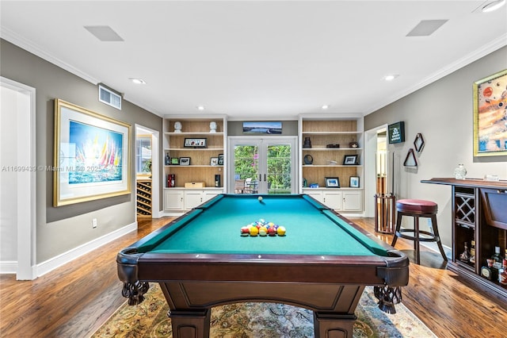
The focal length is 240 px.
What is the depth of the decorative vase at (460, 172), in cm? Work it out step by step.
Endpoints: (460, 163), (460, 179)
Actual span ≈ 17.5 cm
Span in pixels = 179 - 163 = 16 px
Distance = focal length · actual span / span in pixels = 240 · 17.5 / 16 = 262.5 cm
